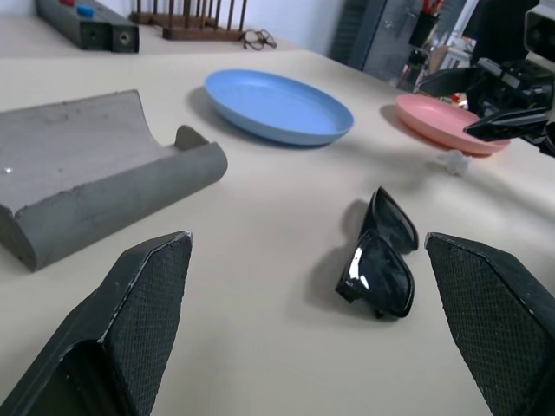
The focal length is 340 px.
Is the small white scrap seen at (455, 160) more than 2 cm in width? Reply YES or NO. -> YES
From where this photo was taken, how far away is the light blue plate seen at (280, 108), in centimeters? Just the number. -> 46.0
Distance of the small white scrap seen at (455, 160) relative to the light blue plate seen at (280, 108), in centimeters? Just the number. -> 23.9
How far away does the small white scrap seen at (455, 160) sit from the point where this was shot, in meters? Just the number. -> 0.437
